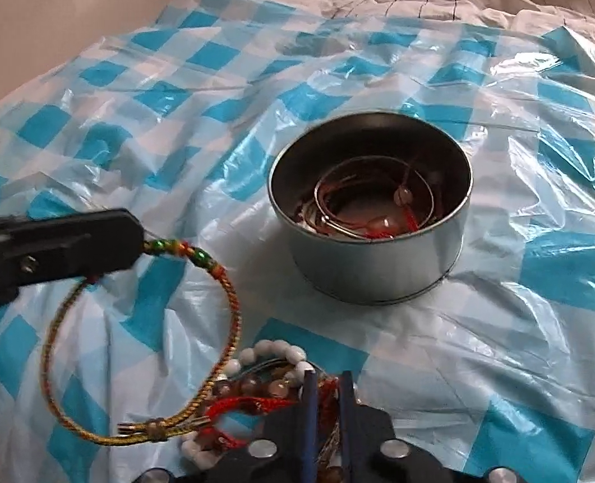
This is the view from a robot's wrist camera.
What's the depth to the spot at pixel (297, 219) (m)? 0.177 metres
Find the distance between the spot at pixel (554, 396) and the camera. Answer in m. 0.102 metres
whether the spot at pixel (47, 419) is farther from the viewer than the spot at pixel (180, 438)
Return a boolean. true
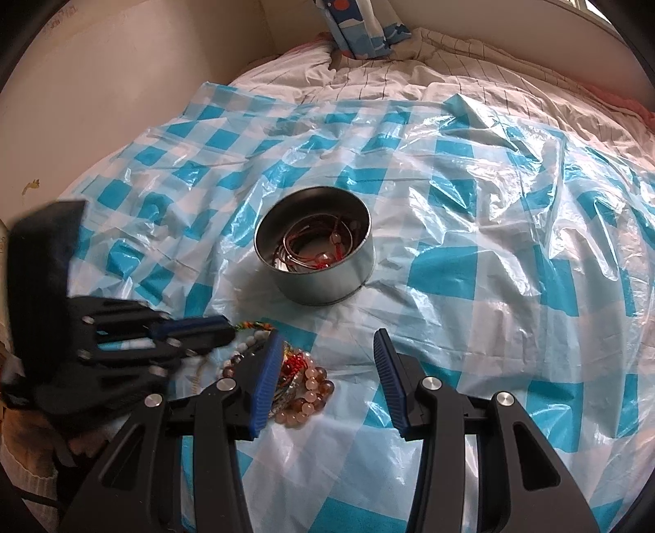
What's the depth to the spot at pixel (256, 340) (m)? 0.197 metres
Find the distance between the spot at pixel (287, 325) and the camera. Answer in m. 0.204 metres
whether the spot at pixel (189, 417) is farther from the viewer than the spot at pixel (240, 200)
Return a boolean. false
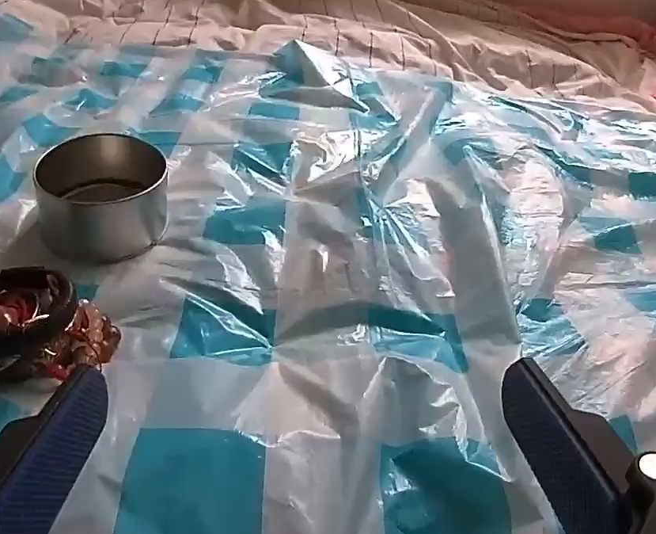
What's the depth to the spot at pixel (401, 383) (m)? 0.231 metres
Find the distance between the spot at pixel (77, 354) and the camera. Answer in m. 0.225 metres
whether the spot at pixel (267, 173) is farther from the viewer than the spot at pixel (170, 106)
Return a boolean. false
